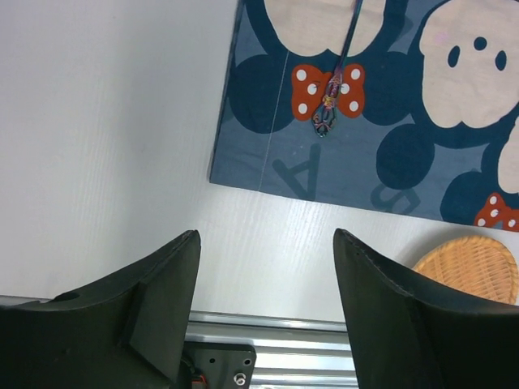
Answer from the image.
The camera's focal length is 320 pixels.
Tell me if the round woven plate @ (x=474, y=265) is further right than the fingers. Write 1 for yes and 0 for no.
1
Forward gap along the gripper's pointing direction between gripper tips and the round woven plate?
~105 mm
